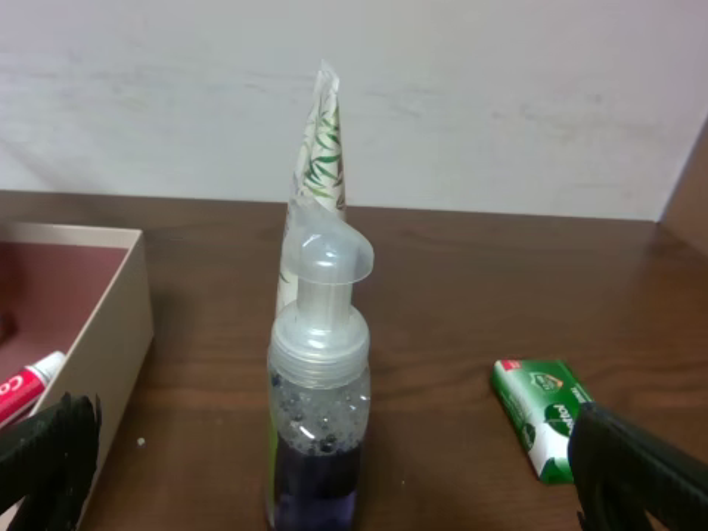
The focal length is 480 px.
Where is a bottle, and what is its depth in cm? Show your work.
Position in the image: (317, 353)
Opposite edges: (268, 363), (367, 365)
Size in the image = sqrt((367 - 268)^2 + (365 - 363)^2) = 99 px
Actual size ≈ 4.1 cm
Depth = focal length * actual size / size in the image = 480 * 4.1 / 99 = 19.9 cm
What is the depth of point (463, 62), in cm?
53.9
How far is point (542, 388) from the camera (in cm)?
32.0
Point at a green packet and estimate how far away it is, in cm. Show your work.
Position in the image: (537, 388)
Opposite edges: (515, 431), (587, 394)
Size in the image = sqrt((587 - 515)^2 + (431 - 394)^2) = 81 px
Actual size ≈ 5.4 cm
Depth = focal length * actual size / size in the image = 480 * 5.4 / 81 = 32.0 cm
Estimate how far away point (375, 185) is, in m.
0.61
